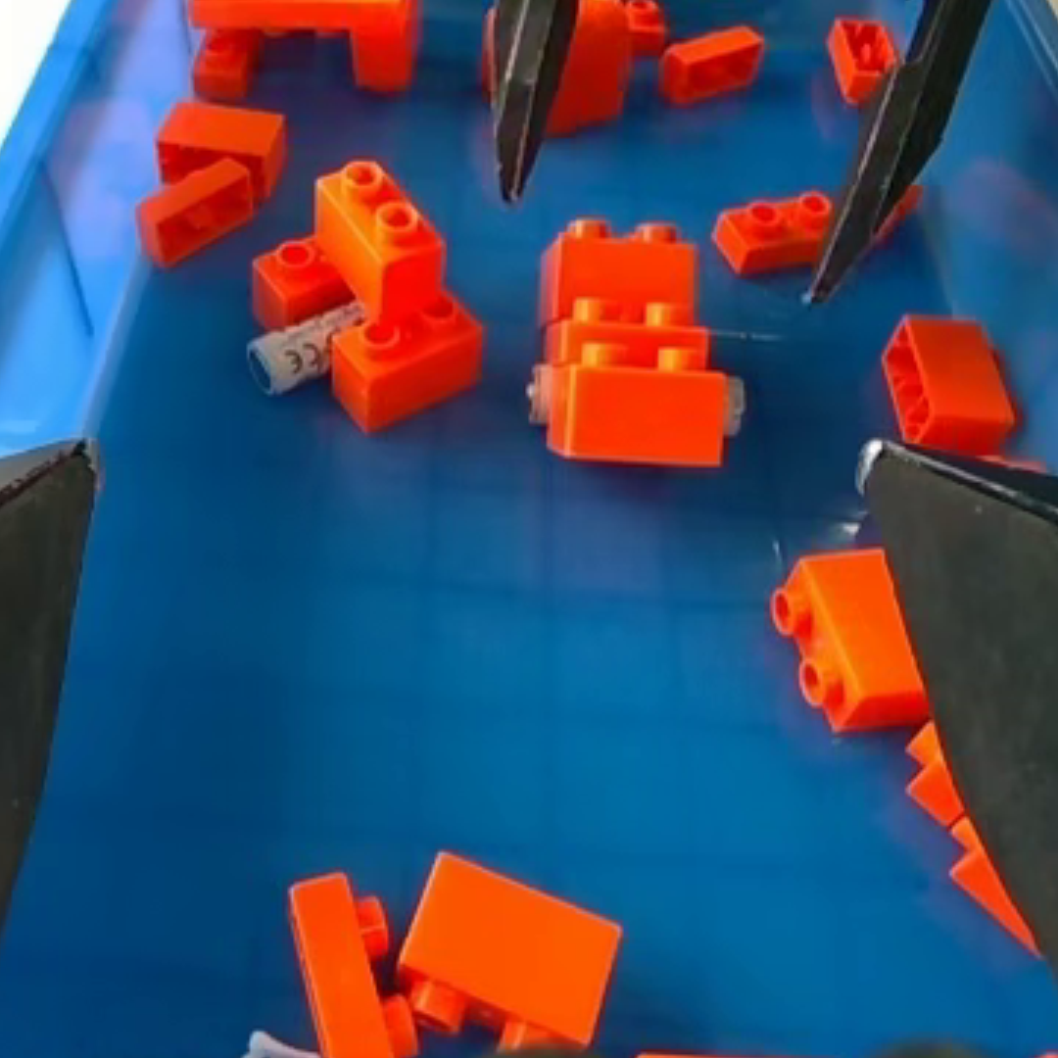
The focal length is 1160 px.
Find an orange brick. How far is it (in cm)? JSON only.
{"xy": [501, 956], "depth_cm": 16.9}
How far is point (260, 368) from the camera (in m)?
0.25
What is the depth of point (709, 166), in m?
0.31
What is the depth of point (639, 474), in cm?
24.6
